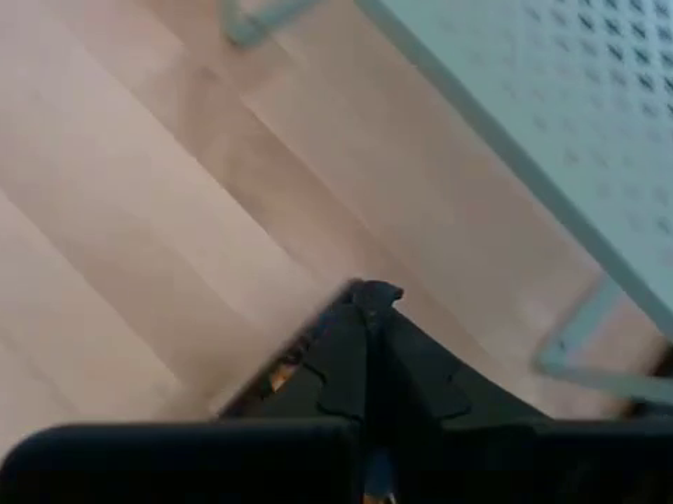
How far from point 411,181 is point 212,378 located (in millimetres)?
172

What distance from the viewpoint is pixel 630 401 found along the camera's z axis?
0.29 metres

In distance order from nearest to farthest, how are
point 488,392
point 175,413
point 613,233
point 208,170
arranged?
point 488,392
point 613,233
point 175,413
point 208,170

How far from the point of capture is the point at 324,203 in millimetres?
283

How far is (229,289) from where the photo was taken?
0.26 m

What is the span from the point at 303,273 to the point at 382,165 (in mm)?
88

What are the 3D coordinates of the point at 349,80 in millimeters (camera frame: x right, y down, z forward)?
(9, -115, 304)

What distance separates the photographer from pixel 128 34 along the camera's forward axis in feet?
0.93

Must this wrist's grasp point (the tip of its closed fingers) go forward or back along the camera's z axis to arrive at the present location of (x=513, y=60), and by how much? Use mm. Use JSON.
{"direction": "forward", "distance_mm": 52}

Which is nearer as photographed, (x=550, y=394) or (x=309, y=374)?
(x=309, y=374)

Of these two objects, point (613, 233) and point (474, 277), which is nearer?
point (613, 233)

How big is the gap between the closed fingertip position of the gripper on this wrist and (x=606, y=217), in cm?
10.0

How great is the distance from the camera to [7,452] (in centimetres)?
22.9

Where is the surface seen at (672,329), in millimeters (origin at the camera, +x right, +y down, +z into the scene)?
(116, 27, 158)

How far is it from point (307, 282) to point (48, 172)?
16.3 centimetres

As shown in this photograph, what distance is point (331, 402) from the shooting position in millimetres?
62

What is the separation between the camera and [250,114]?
28.7 cm

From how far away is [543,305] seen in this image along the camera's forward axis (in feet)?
0.97

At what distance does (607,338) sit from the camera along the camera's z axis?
29.7 centimetres

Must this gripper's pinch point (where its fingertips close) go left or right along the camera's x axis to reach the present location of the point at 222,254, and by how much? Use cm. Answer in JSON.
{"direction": "left", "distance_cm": 7.6}

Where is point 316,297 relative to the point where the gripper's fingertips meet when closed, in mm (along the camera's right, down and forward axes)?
(-21, 9, 161)

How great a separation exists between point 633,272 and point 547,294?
14.8 centimetres

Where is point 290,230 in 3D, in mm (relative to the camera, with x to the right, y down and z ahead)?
(-28, -13, 276)

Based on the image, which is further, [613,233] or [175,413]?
[175,413]

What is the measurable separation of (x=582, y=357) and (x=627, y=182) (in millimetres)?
170

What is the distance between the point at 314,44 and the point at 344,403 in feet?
0.96

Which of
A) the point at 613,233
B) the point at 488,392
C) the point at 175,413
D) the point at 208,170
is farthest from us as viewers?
the point at 208,170
